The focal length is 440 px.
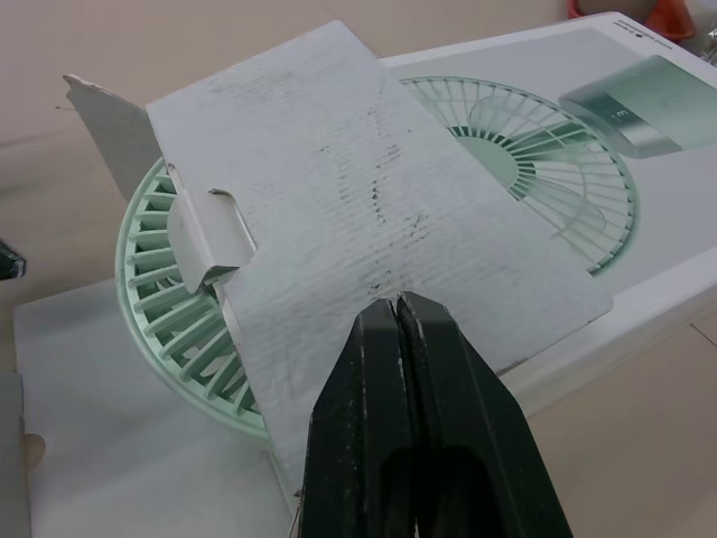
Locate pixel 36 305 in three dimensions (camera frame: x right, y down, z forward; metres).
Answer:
(-0.134, 0.015, 0.177)

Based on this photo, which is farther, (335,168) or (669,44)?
(669,44)

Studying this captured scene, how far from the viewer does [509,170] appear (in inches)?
5.22

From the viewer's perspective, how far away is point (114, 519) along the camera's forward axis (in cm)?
13.4

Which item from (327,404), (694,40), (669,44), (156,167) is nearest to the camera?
(327,404)

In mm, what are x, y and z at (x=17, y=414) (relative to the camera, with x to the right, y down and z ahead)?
(-119, 50, 150)

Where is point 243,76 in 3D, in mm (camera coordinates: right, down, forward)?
(-39, -65, 145)

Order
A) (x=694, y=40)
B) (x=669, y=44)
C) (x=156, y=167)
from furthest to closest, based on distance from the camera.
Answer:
(x=694, y=40) → (x=669, y=44) → (x=156, y=167)

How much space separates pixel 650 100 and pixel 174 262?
17.9 cm

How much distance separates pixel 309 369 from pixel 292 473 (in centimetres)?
2.1

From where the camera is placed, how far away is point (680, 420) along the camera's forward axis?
0.162 m

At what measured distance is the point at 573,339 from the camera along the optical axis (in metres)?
0.100

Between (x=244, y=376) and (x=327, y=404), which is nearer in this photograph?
(x=327, y=404)

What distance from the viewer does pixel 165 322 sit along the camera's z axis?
11.0 cm

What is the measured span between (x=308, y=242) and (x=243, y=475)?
8.7 centimetres

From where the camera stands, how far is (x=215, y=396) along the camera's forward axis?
10.0 cm

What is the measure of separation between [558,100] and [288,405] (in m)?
0.142

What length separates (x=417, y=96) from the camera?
150 millimetres

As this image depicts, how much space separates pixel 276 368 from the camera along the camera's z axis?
9.5 cm

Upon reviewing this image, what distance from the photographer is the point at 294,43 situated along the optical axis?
0.151 m

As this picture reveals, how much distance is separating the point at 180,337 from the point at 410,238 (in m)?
0.062

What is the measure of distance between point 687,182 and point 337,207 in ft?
0.368

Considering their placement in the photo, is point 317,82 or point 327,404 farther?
point 317,82
